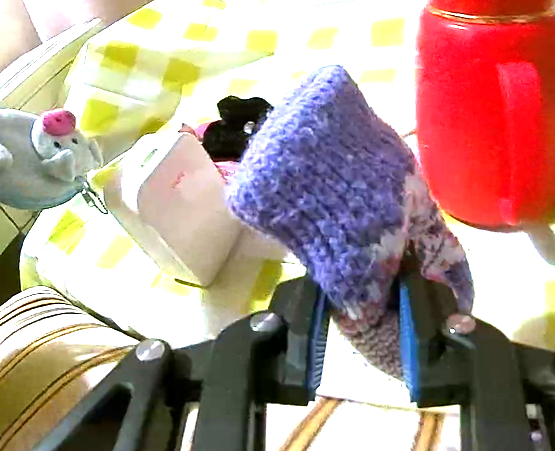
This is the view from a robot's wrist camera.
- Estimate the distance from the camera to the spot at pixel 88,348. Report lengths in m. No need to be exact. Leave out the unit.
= 0.30
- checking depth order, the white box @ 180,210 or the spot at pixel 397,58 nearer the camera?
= white box @ 180,210
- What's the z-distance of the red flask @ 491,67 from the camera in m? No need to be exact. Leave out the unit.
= 0.18
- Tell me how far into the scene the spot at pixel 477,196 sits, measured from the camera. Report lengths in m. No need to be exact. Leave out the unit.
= 0.25
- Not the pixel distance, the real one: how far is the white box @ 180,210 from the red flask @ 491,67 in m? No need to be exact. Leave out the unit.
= 0.24
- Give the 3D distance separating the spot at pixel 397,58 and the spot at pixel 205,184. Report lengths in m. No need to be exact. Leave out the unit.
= 0.36
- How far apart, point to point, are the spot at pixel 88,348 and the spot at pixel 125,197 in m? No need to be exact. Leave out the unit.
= 0.14
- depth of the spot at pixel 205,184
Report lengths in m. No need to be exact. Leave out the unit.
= 0.32
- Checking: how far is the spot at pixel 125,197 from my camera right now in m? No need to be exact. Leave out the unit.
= 0.27
